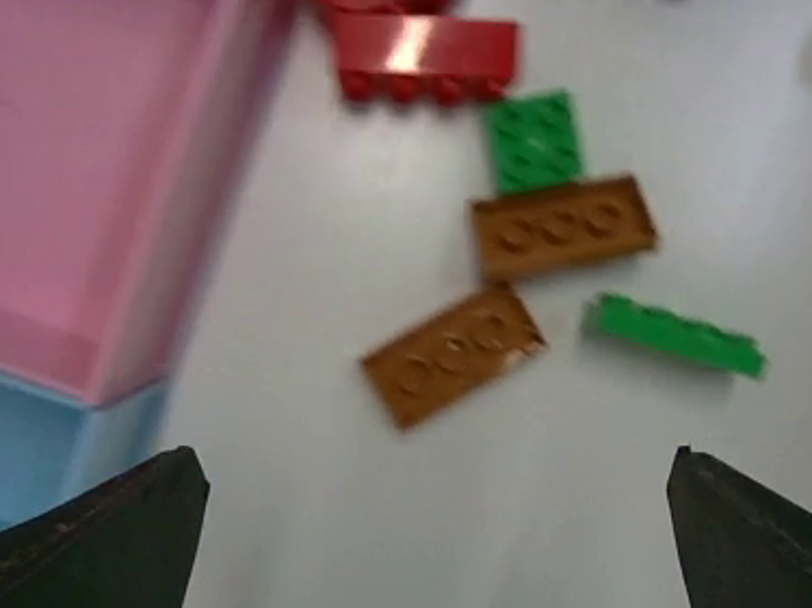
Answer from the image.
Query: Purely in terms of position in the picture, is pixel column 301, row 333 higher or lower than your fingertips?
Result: higher
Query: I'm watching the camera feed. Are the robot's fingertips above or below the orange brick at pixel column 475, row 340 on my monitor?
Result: below
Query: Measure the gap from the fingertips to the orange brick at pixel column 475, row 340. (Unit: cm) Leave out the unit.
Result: 16.8
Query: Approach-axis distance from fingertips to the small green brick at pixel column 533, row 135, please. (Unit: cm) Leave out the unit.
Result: 17.4
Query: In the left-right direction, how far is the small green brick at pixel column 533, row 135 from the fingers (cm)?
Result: 3.0 right
